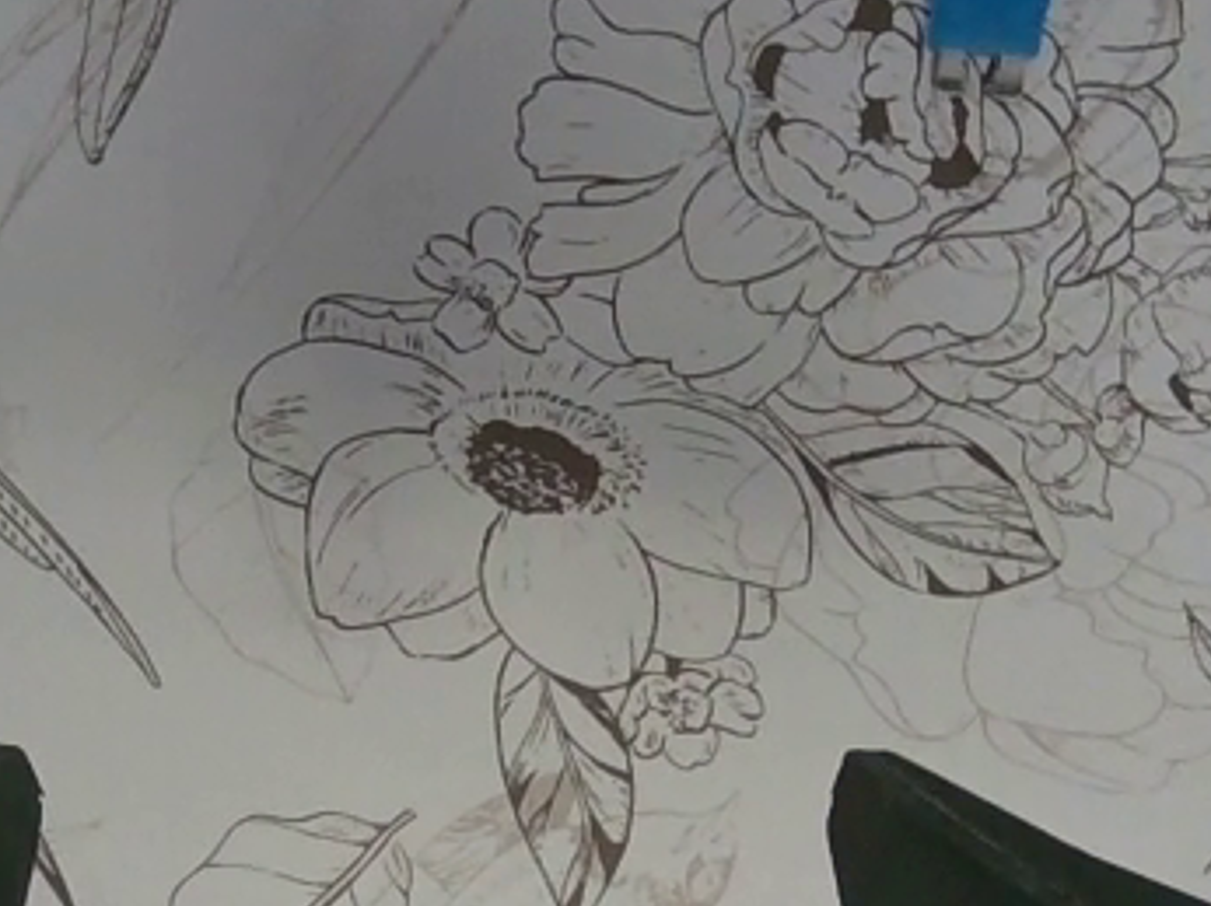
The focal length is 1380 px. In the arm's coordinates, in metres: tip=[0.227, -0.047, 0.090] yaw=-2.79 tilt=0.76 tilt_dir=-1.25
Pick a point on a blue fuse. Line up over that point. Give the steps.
Blue fuse: at (985, 19)
Going straight down, the gripper lands at: (396, 655)
Error right in the image ≈ 0.097 m
Error up in the image ≈ 0.105 m
Image right, in the arm's axes = (cos(yaw), sin(yaw)) = (cos(-2.79), sin(-2.79)) = (-0.939, -0.344)
Image up, in the arm's axes = (-sin(yaw), cos(yaw)) = (0.344, -0.939)
Move = error right × image right + error up × image up = 0.097 × (-0.939, -0.344) + 0.105 × (0.344, -0.939) = (-0.055, -0.132) m
Target = tip + move = (0.227, -0.047) + (-0.055, -0.132) = (0.172, -0.179) m
Length of the move = √((-0.055)² + (-0.132)²) = 0.143 m
Lined up already (within 0.02 m)? 0.143 ≥ 0.02, so no
